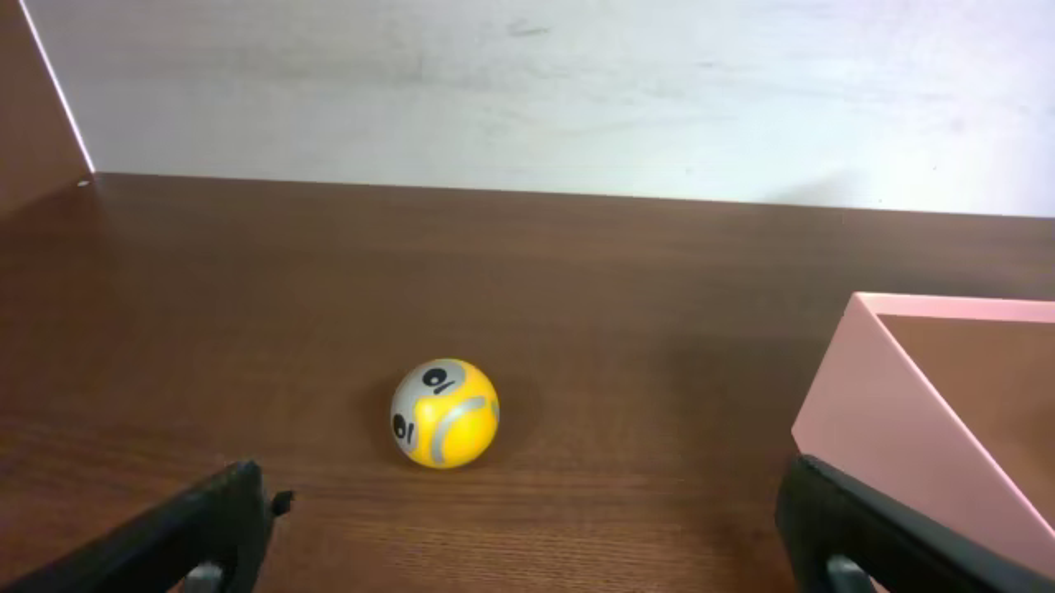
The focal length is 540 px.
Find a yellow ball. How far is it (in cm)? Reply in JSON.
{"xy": [445, 401], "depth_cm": 27.4}
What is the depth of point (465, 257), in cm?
49.3
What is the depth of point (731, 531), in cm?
27.1
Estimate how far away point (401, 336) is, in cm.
39.4
